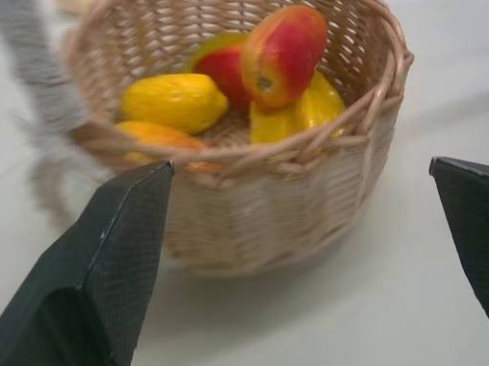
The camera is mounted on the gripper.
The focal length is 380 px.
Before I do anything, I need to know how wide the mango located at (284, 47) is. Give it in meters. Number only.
0.044
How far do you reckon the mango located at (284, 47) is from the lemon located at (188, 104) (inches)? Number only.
3.1
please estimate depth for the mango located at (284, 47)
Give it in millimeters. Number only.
218
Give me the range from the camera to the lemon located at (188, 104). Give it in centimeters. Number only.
25.8
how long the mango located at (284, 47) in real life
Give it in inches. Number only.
2.7
